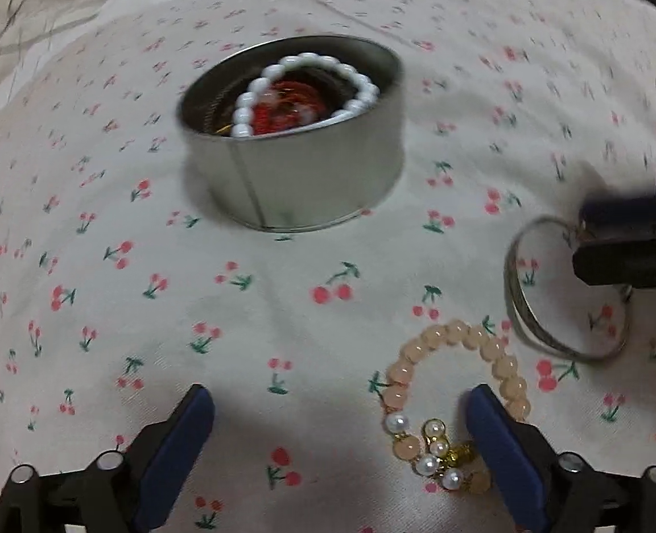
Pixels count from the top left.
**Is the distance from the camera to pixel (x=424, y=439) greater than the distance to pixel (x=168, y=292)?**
No

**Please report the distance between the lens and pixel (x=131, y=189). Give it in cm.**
About 16.2 cm

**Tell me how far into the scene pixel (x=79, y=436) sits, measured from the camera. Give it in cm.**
About 10.7 cm

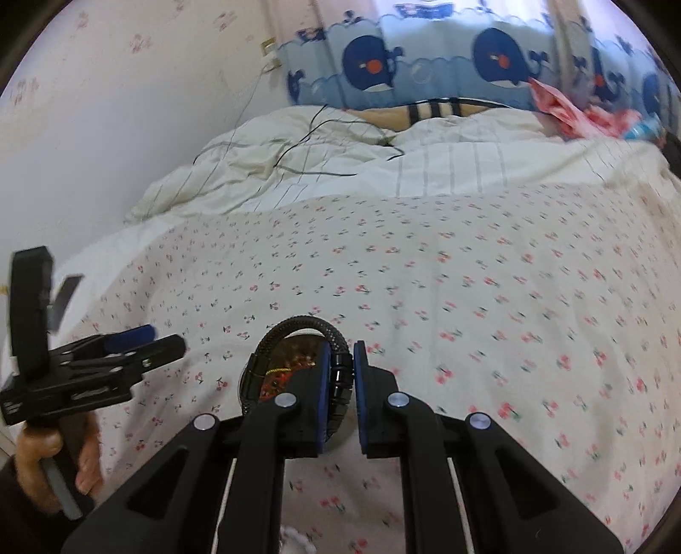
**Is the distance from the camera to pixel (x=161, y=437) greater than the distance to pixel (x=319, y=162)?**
No

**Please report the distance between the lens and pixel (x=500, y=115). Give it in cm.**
About 57.4 cm

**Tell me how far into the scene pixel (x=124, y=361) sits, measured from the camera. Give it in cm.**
About 11.6 cm

